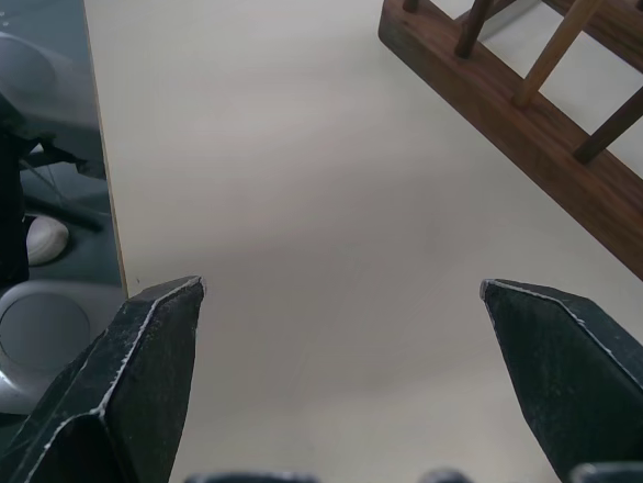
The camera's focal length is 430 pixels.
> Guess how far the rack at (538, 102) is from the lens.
8.4 in from the camera.
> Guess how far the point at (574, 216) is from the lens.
8.1 in from the camera.
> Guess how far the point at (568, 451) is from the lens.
2.8 in from the camera.
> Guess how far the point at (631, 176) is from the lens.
7.7 in from the camera.
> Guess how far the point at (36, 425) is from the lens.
2.1 in from the camera.
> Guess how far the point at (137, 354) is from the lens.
2.5 in from the camera.
